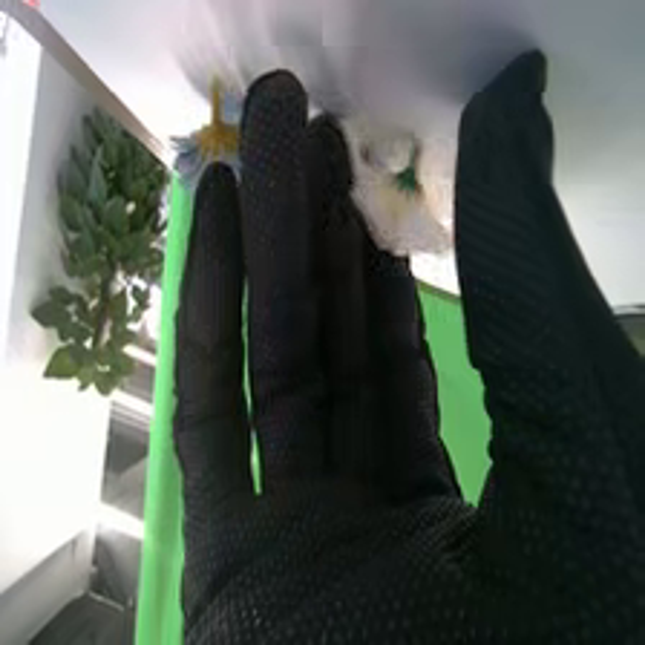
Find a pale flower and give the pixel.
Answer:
(401, 188)

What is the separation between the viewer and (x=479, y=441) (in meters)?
1.040

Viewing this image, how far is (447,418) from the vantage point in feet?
3.376

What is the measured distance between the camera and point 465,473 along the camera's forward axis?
3.414ft
